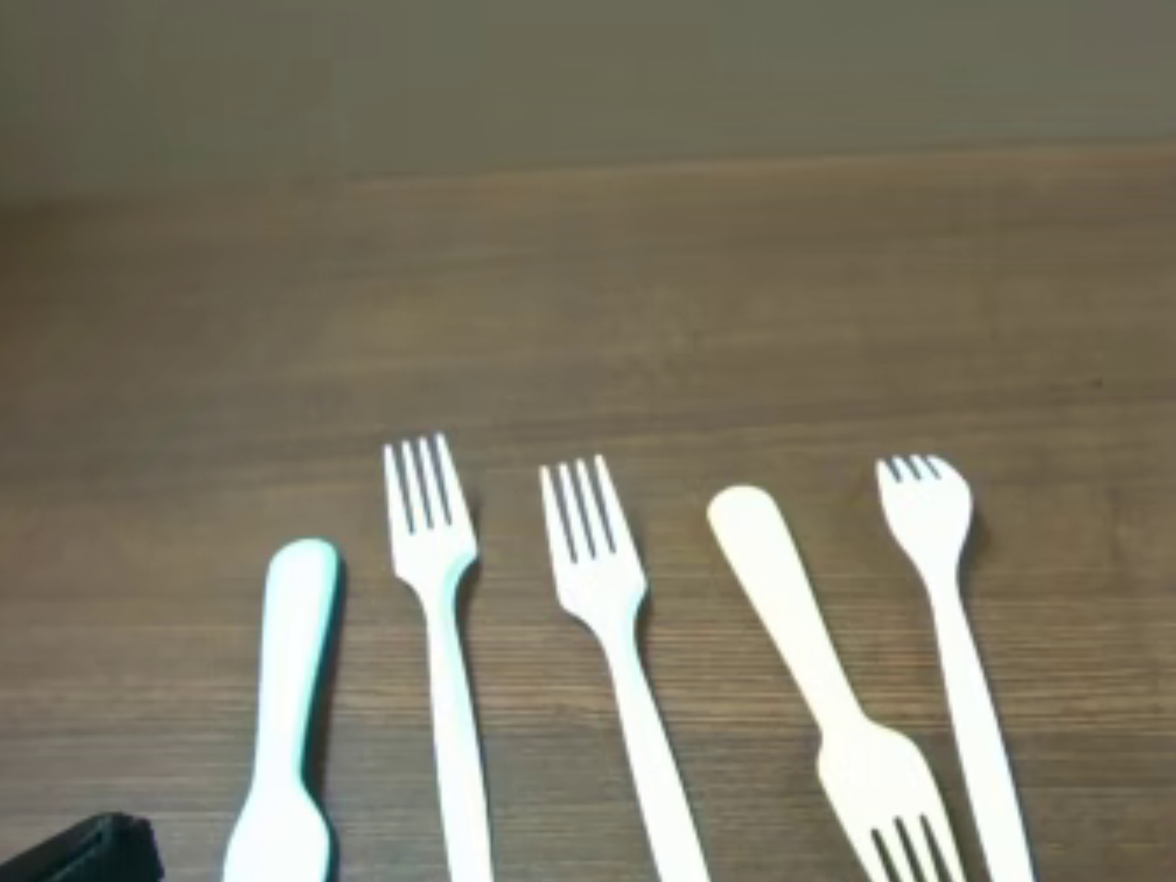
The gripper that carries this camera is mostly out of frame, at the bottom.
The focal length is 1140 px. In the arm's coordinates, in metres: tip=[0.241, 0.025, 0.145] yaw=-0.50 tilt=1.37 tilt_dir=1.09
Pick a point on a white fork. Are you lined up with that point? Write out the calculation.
White fork: pixel (435, 537)
Spot straight below the gripper: below the image
Gap right in the image: about -0.105 m
Gap up in the image: about 0.229 m
Image right, in the arm's axes = (cos(yaw), sin(yaw)) = (cos(-0.50), sin(-0.50)) = (0.878, -0.479)
Image up, in the arm's axes = (-sin(yaw), cos(yaw)) = (0.479, 0.878)
Move = gap right * image right + gap up * image up = -0.105 * (0.878, -0.479) + 0.229 * (0.479, 0.878) = (0.018, 0.251) m
New position = tip + move = (0.241, 0.025) + (0.018, 0.251) = (0.259, 0.276) m
Length of the move = sqrt(0.018^2 + 0.251^2) = 0.252 m
Lined up (within 0.02 m)? 0.252 >= 0.02, so no
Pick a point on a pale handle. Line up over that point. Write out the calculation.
Pale handle: pixel (747, 516)
Spot straight below the gripper: below the image
Gap right in the image: about -0.001 m
Gap up in the image: about 0.230 m
Image right, in the arm's axes = (cos(yaw), sin(yaw)) = (cos(-0.50), sin(-0.50)) = (0.878, -0.479)
Image up, in the arm's axes = (-sin(yaw), cos(yaw)) = (0.479, 0.878)
Move = gap right * image right + gap up * image up = -0.001 * (0.878, -0.479) + 0.230 * (0.479, 0.878) = (0.109, 0.202) m
New position = tip + move = (0.241, 0.025) + (0.109, 0.202) = (0.350, 0.227) m
Length of the move = sqrt(0.109^2 + 0.202^2) = 0.230 m
Lined up to begin with (within 0.02 m)? 0.230 >= 0.02, so no
